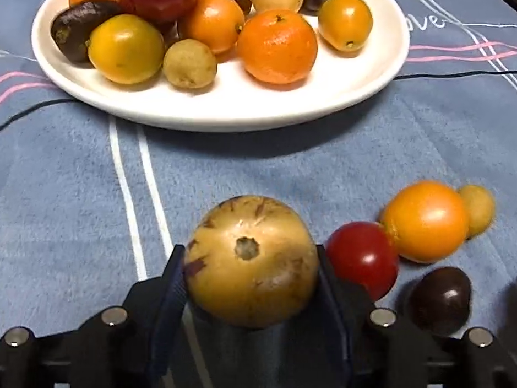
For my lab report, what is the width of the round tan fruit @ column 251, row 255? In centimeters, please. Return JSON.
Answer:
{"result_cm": 4.2}
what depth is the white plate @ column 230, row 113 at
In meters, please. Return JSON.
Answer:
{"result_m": 0.133}
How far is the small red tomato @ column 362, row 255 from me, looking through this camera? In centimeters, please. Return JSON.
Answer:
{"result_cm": 11.0}
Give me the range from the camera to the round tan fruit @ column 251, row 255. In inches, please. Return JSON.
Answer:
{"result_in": 3.9}
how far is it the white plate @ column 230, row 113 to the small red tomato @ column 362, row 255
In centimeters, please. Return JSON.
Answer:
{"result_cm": 7.3}
